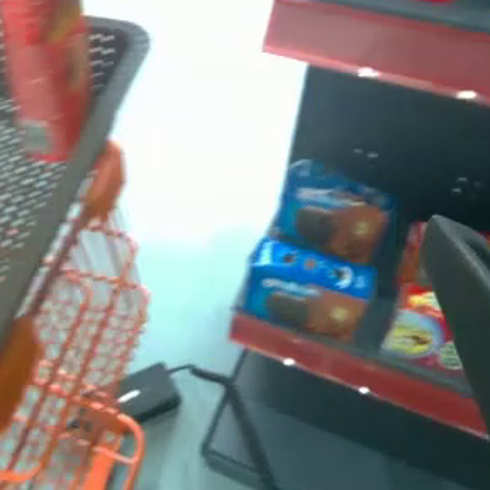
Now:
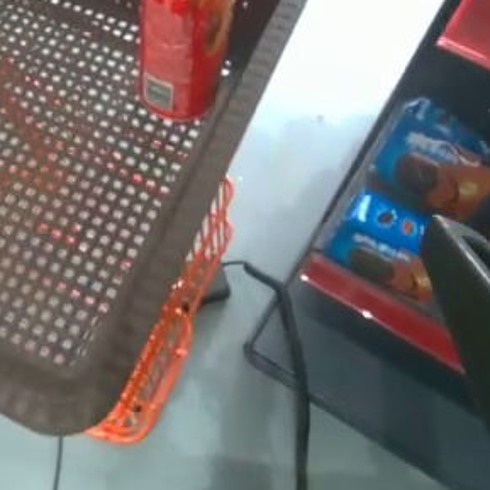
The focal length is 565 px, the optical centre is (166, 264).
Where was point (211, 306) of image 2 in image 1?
[162, 416]
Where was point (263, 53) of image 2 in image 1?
[117, 84]
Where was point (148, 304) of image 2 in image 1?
[17, 280]
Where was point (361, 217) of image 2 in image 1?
[267, 261]
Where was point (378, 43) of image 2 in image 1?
[279, 157]
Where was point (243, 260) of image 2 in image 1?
[189, 364]
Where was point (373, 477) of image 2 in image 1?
out of view
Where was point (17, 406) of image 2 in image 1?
out of view
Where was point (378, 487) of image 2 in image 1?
out of view
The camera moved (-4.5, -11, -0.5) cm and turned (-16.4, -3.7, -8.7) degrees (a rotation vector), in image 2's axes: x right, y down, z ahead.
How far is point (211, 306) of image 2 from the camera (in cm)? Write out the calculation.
Match in image 1: (162, 416)
Lens distortion: small
Corrected for the turn = (162, 416) rotated by (16.4, 3.7, 8.7) degrees = (188, 252)
Shift in y = 252 - 306 = -54 px
Pixels from centre = 252 - 264 = -12 px
Depth = (focal length * move down - pixels from centre * move ahead) / shift = (565 * (-11) - (-12) * (-0.5)) / (-54) = (-6215 - 6) / (-54) = -6221 / (-54) = 115.2 cm
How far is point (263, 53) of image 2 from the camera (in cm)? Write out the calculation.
Match in image 1: (117, 84)
Lens distortion: small
Corrected for the turn = (117, 84) rotated by (16.4, 3.7, 8.7) degrees = (195, -120)
Shift in y = -120 - 53 = -173 px
Pixels from centre = -120 - 264 = -384 px
Depth = (focal length * move down - pixels from centre * move ahead) / shift = (565 * (-11) - (-384) * (-0.5)) / (-173) = (-6215 - 192) / (-173) = -6407 / (-173) = 37.0 cm
